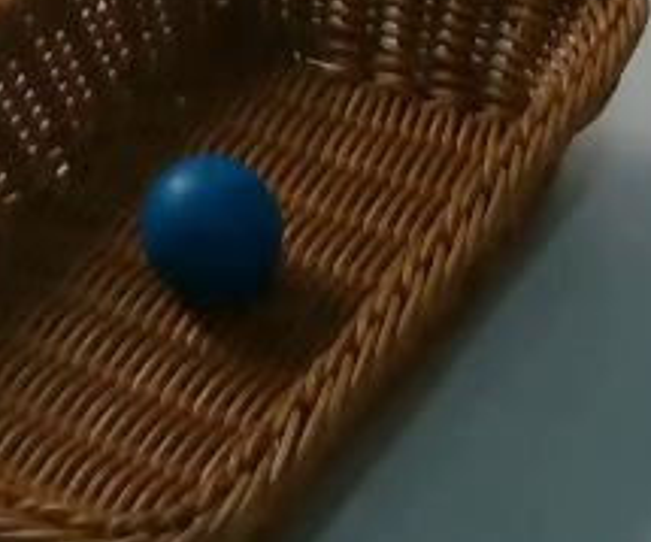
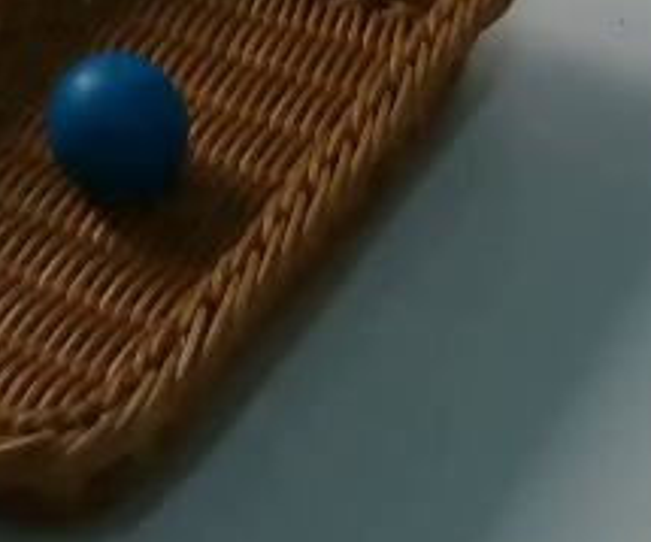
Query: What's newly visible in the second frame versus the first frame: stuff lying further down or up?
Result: Down
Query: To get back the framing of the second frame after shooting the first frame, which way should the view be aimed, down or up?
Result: Down
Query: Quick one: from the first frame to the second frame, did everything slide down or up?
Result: Up
